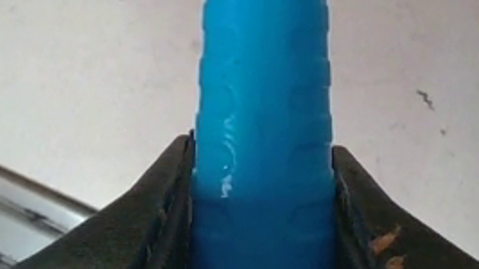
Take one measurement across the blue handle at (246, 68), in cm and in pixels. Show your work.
True size ≈ 2.0 cm
Edge pixels: (201, 68), (329, 68)
Size in pixels = 329 - 201 = 128 px
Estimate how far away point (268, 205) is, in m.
0.101
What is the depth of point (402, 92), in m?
0.346
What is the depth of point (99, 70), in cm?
39.7
